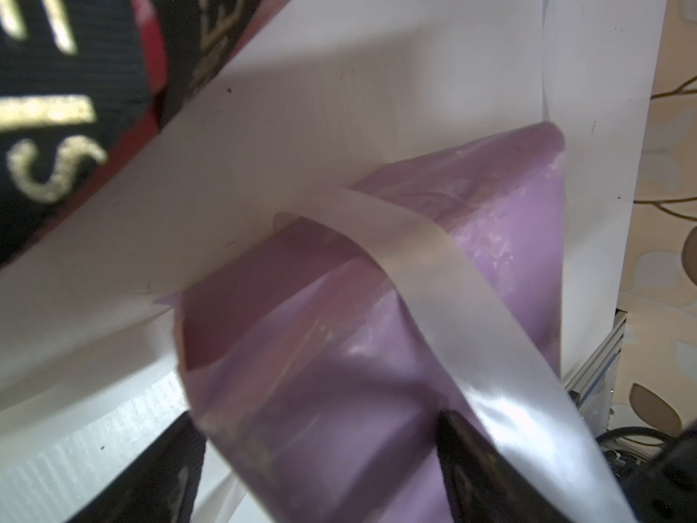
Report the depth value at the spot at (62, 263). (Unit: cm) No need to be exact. 9 cm
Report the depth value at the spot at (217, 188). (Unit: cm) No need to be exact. 11 cm
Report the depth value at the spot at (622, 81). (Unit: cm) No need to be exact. 34 cm
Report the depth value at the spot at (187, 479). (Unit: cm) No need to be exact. 8 cm
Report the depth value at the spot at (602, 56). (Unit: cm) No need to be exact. 29 cm
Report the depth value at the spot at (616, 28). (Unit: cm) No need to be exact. 30 cm
